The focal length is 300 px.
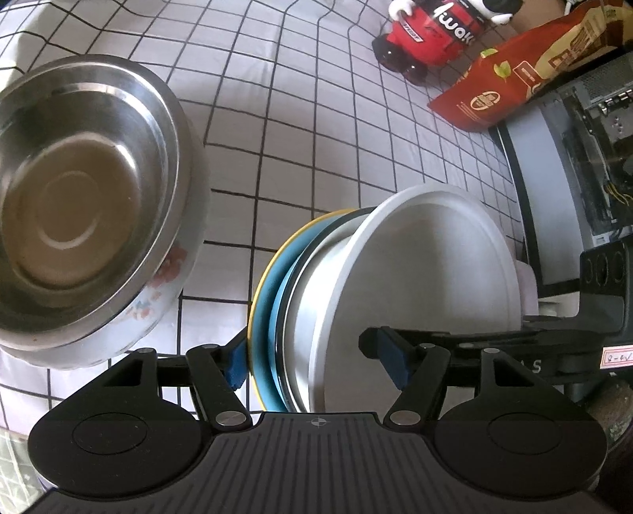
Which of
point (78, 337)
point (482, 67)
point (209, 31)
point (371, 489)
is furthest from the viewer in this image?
point (482, 67)

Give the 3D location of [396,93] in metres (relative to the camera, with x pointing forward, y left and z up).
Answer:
(0.331, -0.099, 0.220)

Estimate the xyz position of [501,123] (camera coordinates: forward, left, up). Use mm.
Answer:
(432, -342, 259)

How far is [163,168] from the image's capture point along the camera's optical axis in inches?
5.56

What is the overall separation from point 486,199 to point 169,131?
1.382 ft

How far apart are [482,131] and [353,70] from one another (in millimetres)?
271

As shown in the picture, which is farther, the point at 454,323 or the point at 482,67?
the point at 482,67

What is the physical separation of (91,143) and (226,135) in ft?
0.350

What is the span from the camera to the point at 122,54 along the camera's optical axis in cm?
16.8

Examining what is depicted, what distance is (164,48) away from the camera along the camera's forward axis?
190 mm

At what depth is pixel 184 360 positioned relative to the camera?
0.290 feet

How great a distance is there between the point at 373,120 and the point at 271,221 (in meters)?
0.178

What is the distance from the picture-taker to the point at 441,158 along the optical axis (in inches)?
13.65

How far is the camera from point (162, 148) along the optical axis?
0.138m

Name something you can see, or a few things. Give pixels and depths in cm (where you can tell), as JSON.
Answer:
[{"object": "blue plate", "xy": [277, 309]}, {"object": "orange snack bag", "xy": [526, 67], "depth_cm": 23.5}, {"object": "steel bowl", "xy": [75, 197], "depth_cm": 13.8}, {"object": "floral enamel bowl", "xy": [158, 285]}, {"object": "red cola bottle", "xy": [428, 36], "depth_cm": 26.4}, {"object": "computer case", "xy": [574, 158]}]

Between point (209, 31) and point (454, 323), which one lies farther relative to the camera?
point (209, 31)

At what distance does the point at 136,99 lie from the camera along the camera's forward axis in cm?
13.1

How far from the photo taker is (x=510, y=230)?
1.362 feet
